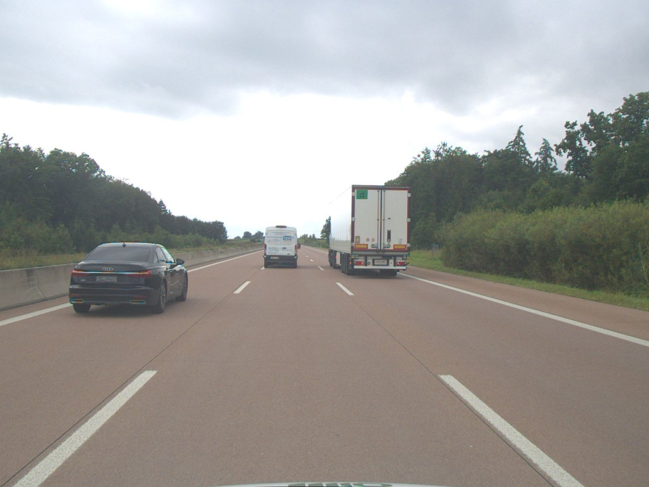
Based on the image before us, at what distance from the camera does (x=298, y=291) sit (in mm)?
20754

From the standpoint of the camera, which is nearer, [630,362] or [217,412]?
[217,412]

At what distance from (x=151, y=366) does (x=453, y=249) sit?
136 ft

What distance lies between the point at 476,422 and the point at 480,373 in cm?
217

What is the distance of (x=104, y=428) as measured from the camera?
17.5ft

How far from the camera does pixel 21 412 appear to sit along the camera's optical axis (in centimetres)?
576

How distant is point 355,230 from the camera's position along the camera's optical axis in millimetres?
27547

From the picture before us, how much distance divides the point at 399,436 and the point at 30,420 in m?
3.15

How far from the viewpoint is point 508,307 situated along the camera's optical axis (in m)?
16.1

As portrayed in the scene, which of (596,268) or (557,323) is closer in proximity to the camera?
(557,323)

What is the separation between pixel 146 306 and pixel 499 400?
298 inches

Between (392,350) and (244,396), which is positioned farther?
(392,350)

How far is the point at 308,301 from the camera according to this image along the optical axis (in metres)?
17.1

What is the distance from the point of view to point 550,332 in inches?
457

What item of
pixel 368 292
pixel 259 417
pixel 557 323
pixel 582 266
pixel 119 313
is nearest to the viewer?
pixel 259 417

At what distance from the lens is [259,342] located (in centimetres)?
1008

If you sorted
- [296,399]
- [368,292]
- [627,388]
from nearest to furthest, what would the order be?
1. [296,399]
2. [627,388]
3. [368,292]

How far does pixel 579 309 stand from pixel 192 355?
10.6 meters

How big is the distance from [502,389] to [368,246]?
2077cm

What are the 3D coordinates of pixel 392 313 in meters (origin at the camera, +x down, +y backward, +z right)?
(1.47, -14.46, 1.49)

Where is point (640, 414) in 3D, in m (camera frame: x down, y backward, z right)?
(1.49, -6.07, 2.88)

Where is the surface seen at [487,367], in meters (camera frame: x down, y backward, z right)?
(1.48, -8.26, 2.04)

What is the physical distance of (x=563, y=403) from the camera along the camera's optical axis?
650 cm
